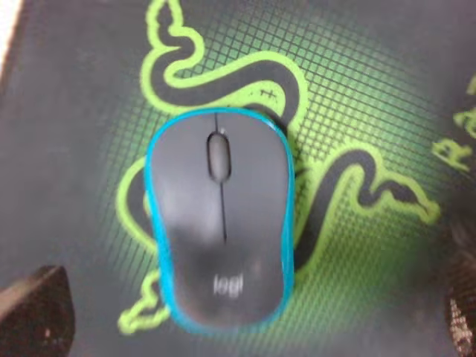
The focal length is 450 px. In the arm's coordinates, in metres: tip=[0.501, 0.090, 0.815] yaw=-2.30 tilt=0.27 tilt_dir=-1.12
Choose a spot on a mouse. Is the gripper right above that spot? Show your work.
Mouse: at (221, 219)
Spot straight below the gripper: (239, 247)
Offset right in the image ~ -0.006 m
Offset up in the image ~ 0.011 m
Image right, in the arm's axes = (cos(yaw), sin(yaw)) = (cos(-2.30), sin(-2.30)) = (-0.666, -0.746)
Image up, in the arm's axes = (-sin(yaw), cos(yaw)) = (0.746, -0.666)
Move = offset right * image right + offset up * image up = -0.006 * (-0.666, -0.746) + 0.011 * (0.746, -0.666) = (0.012, -0.003) m
Goal = tip + move = (0.501, 0.090) + (0.012, -0.003) = (0.513, 0.087) m
Distance to move = sqrt(0.012**2 + (-0.003)**2) = 0.012 m
Lined up (within 0.02 m)? 0.012 < 0.02, so yes
